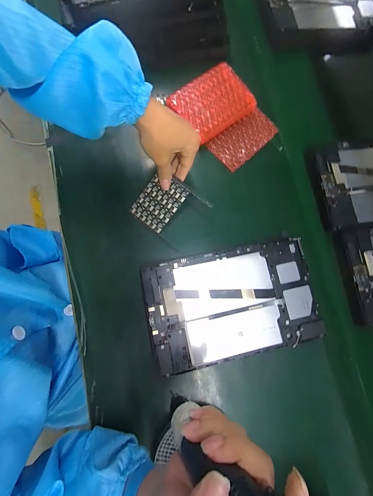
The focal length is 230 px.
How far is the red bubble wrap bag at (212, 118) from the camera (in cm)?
38.5
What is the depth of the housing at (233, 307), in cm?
32.5
